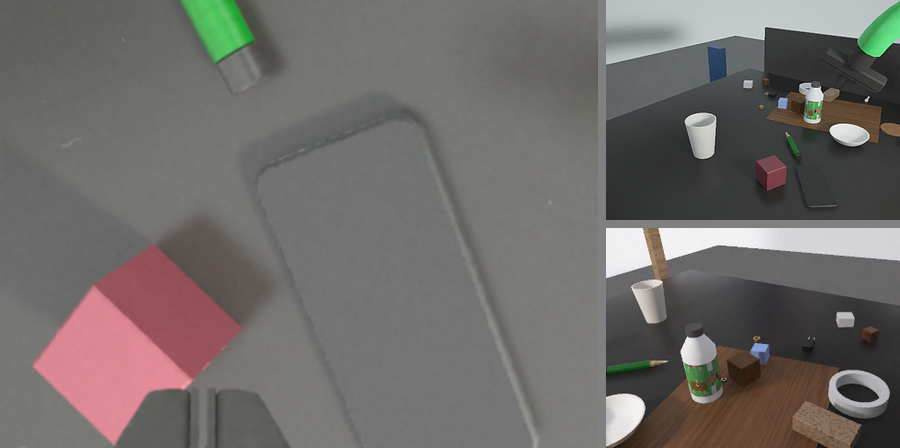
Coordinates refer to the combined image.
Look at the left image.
What forward advance puts the fingertips level with the cube? Roughly is fine. 161 millimetres.
Am I to the right of the cube, meaning I should slide left? (yes/no) Yes.
